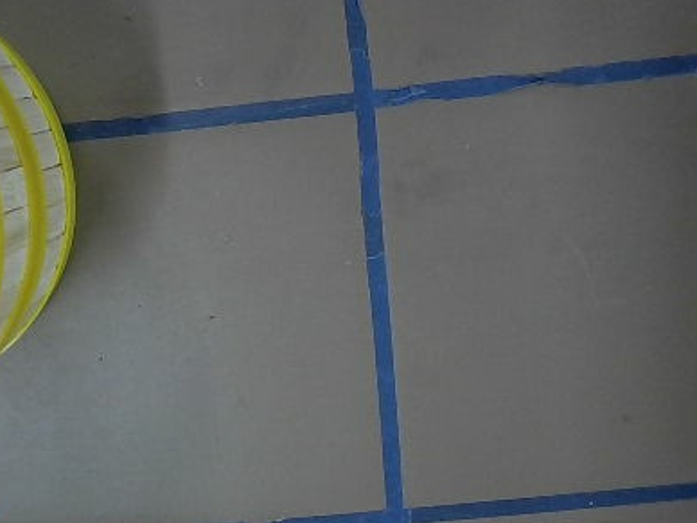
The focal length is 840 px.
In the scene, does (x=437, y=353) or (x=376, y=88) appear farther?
(x=437, y=353)

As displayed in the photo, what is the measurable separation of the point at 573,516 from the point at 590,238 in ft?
0.538

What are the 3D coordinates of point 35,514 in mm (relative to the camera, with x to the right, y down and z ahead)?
(-182, 148, 475)

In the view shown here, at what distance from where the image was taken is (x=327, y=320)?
0.464 m

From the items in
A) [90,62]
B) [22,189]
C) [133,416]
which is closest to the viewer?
[22,189]

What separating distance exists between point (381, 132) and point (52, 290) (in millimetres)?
196

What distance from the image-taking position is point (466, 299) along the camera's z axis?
465 mm

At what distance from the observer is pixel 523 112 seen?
0.443m

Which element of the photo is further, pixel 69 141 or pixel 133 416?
pixel 133 416

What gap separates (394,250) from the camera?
45.7 cm

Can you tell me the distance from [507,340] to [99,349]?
227mm

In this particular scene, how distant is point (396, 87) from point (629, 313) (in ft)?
0.584

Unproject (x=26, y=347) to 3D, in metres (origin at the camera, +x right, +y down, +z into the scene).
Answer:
(-0.180, 0.049, 0.455)

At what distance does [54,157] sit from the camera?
0.409m

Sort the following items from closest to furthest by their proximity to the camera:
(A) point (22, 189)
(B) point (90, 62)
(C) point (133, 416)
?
(A) point (22, 189)
(B) point (90, 62)
(C) point (133, 416)

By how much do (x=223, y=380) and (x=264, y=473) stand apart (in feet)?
0.199

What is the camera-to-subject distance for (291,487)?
1.584 feet

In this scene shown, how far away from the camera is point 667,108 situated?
17.59 inches

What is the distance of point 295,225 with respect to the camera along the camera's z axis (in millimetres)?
452

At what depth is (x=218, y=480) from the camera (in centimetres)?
47.9

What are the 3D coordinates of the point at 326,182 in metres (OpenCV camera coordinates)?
(-0.012, -0.042, 0.448)

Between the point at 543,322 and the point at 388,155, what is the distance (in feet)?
0.413

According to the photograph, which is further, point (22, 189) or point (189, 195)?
point (189, 195)
